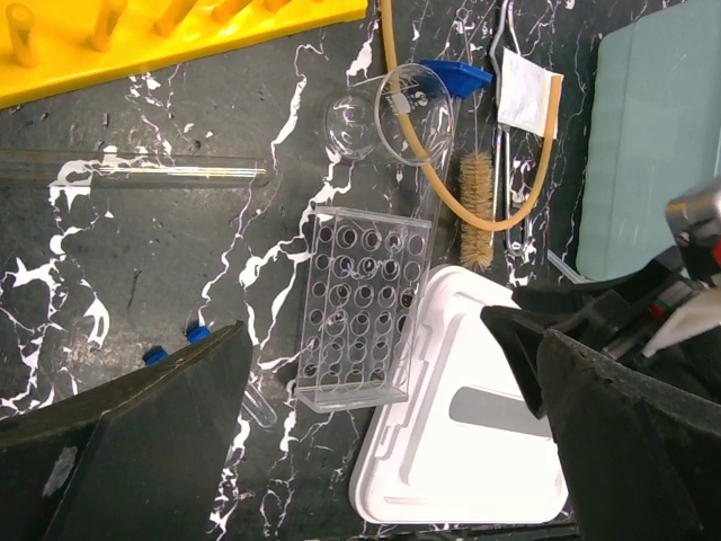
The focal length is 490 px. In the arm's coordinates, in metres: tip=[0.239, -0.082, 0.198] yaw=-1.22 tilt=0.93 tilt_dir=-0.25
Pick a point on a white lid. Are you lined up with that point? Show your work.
White lid: pixel (459, 440)
Where the gripper would land if lowered straight down: (211, 266)
Offset right in the image ≈ 0.194 m
Offset up in the image ≈ -0.168 m
Image right, in the arm's axes = (cos(yaw), sin(yaw)) = (cos(-1.22), sin(-1.22)) = (0.344, -0.939)
Image up, in the arm's axes = (-sin(yaw), cos(yaw)) = (0.939, 0.344)
Move = offset right × image right + offset up × image up = 0.194 × (0.344, -0.939) + (-0.168) × (0.939, 0.344) = (-0.091, -0.240) m
Goal = tip + move = (0.239, -0.082) + (-0.091, -0.240) = (0.148, -0.322) m
Length of the move = √((-0.091)² + (-0.240)²) = 0.257 m
Lined up (within 0.02 m)? 0.257 ≥ 0.02, so no
